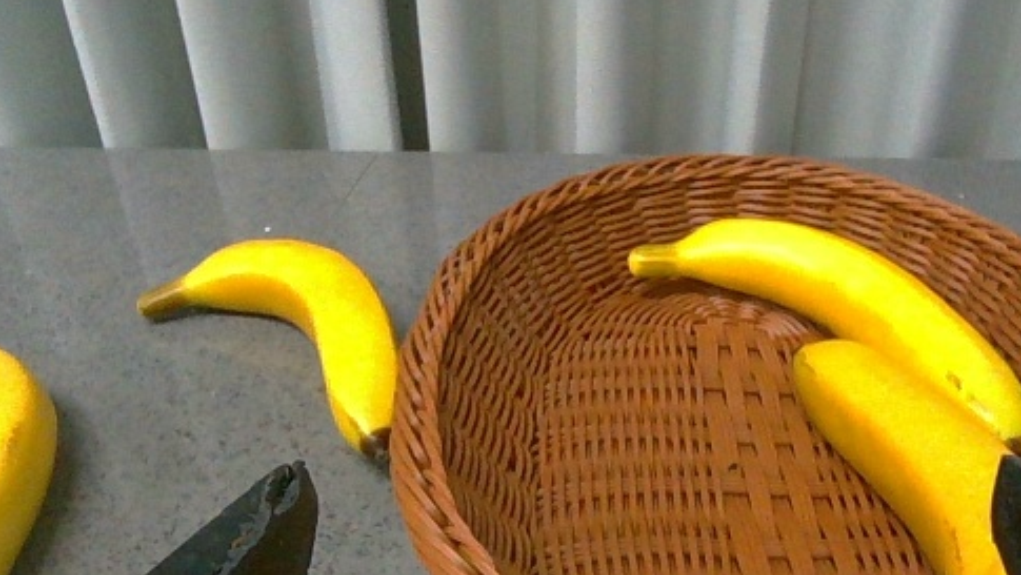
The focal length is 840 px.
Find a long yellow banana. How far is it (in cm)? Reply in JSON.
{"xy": [819, 272], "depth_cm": 38.5}
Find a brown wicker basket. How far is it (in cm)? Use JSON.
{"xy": [628, 508], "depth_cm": 30.0}
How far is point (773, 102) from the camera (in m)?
0.65
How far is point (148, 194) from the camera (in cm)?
57.5
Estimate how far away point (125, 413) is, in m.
0.37
